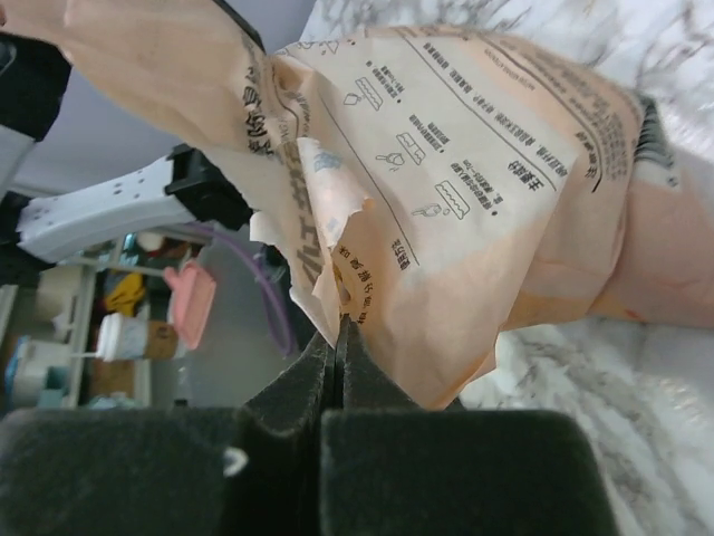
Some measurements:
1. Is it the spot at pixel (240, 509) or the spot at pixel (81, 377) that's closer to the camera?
The spot at pixel (240, 509) is in front.
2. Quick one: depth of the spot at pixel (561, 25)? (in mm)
I'd say 280 millimetres.
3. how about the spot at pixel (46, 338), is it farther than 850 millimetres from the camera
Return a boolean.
true
